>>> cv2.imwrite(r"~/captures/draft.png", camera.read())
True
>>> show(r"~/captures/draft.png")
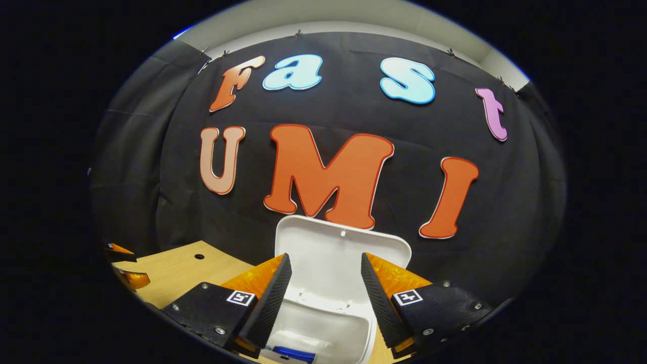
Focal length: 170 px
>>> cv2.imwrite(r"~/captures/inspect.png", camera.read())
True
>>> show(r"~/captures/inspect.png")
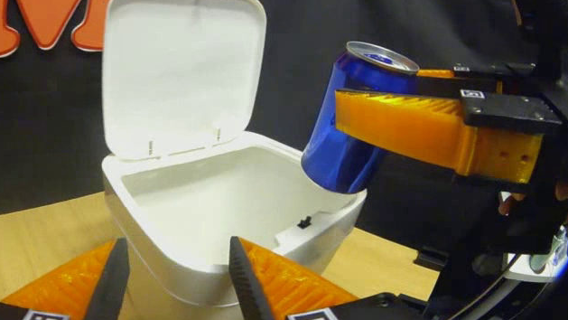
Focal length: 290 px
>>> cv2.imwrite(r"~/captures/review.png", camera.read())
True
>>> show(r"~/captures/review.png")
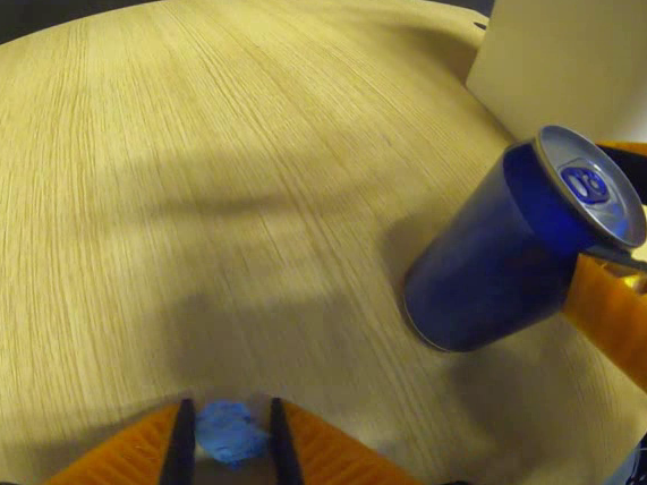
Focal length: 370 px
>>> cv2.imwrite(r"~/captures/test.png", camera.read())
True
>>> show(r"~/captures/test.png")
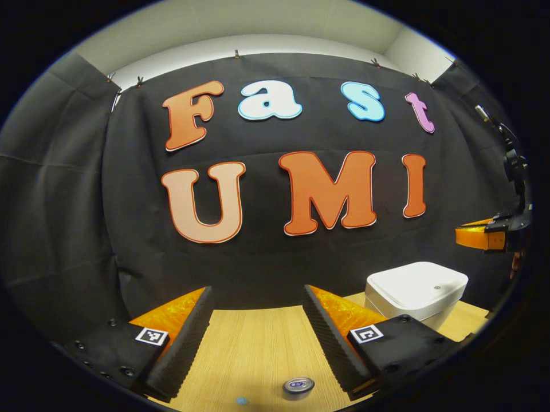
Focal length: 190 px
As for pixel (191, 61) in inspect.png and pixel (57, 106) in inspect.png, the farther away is pixel (57, 106) in inspect.png.
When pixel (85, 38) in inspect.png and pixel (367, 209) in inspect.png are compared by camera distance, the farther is pixel (367, 209) in inspect.png.
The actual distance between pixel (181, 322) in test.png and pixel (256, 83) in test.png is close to 34.1 inches.
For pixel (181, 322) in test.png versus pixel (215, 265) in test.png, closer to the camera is pixel (181, 322) in test.png.
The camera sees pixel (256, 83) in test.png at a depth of 24.3 inches.
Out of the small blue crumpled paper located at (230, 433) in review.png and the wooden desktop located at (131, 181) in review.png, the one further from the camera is the wooden desktop.
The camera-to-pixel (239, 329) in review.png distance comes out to 6.4 inches.
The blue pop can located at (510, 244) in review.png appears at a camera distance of 4.5 inches.
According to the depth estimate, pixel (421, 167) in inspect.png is 32.6 inches from the camera.
